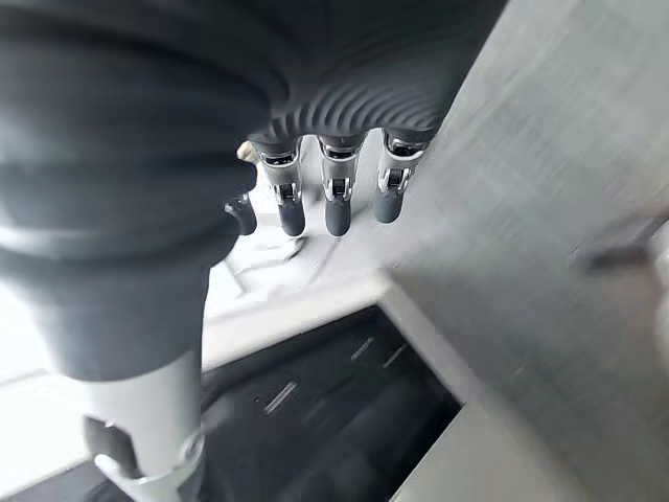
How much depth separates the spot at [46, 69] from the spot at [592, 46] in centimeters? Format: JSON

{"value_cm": 46.8}

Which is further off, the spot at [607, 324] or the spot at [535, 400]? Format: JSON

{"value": "spot at [535, 400]"}

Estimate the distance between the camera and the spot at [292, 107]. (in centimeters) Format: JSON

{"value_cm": 6.9}

